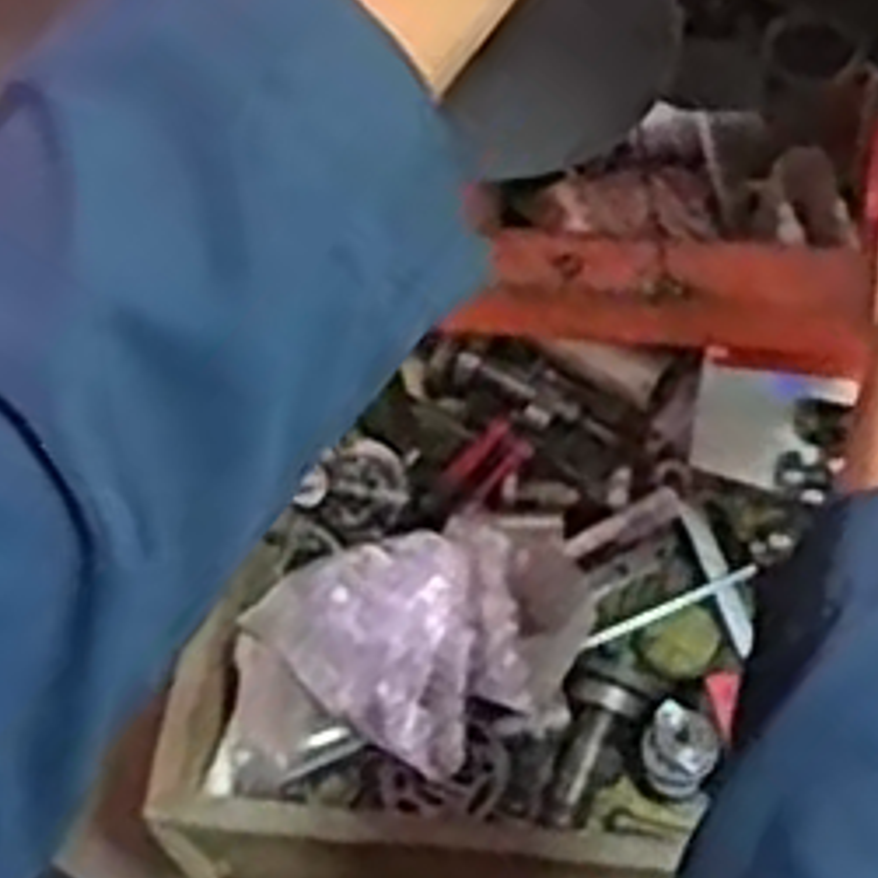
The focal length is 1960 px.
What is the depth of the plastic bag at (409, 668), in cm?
91.8
